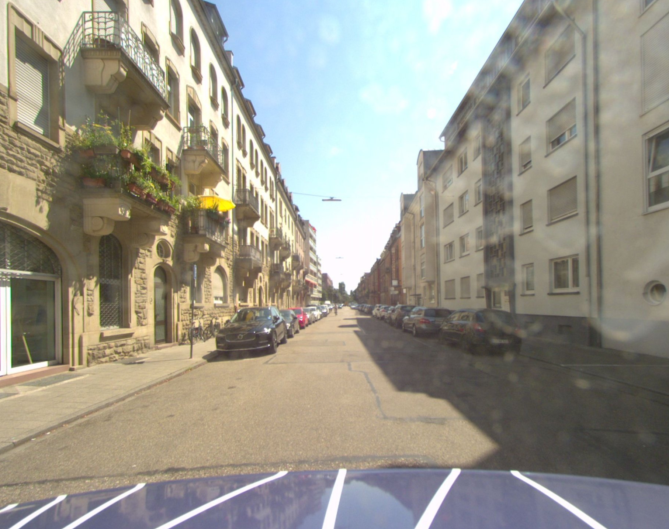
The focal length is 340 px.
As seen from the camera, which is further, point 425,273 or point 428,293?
point 428,293

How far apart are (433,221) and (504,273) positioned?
519 inches

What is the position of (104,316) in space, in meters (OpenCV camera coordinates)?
(-6.56, 1.53, 9.66)

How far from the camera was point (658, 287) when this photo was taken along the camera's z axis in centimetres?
884

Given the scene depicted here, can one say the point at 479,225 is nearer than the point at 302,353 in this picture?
No

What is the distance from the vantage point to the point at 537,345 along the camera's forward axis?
40.6 ft

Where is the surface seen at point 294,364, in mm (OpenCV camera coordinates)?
(-1165, 2901, 9472)

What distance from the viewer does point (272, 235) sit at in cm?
3353

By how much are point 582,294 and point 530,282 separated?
385 centimetres

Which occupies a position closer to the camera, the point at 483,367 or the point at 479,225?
the point at 483,367

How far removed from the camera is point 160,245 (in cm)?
1297

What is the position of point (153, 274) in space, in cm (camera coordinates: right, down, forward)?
(-649, 42, 1228)

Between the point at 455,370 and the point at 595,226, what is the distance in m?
7.40

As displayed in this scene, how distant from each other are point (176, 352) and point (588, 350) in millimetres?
14303

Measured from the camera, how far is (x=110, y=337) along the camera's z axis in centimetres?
934

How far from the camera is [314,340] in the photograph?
51.0 ft

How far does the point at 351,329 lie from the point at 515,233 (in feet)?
35.6

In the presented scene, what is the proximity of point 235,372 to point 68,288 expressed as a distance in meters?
4.46

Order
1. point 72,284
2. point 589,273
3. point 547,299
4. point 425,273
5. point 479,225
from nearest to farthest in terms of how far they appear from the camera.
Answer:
point 72,284 → point 589,273 → point 547,299 → point 479,225 → point 425,273

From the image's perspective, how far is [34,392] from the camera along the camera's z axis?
21.6 ft

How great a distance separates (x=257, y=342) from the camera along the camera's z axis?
1043 centimetres

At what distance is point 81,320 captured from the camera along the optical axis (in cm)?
850

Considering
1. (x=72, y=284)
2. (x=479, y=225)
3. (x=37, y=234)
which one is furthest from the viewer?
(x=479, y=225)
